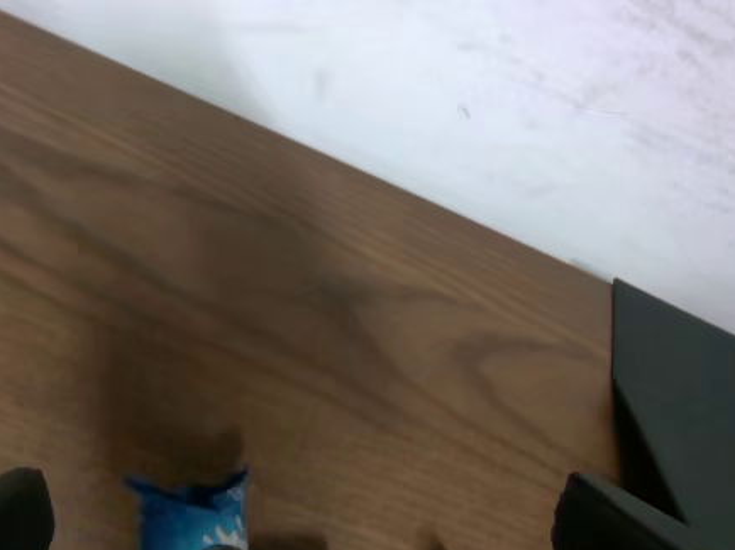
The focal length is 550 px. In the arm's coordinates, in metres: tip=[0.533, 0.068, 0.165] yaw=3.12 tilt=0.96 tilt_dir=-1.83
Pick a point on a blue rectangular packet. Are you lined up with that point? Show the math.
Blue rectangular packet: pixel (195, 549)
Going straight down, the gripper lands at: (185, 540)
Gap right in the picture ≈ 0.004 m
Gap up in the picture ≈ -0.003 m
Picture right, in the arm's axes = (cos(yaw), sin(yaw)) = (cos(3.12), sin(3.12)) = (-1.000, 0.022)
Picture up, in the arm's axes = (-sin(yaw), cos(yaw)) = (-0.022, -1.000)
Move = gap right × picture right + gap up × picture up = 0.004 × (-1.000, 0.022) + (-0.003) × (-0.022, -1.000) = (-0.004, 0.003) m
Target = tip + move = (0.533, 0.068) + (-0.004, 0.003) = (0.529, 0.071) m
Length of the move = √((-0.004)² + 0.003²) = 0.005 m
Lined up (within 0.02 m)? 0.005 < 0.02, so yes
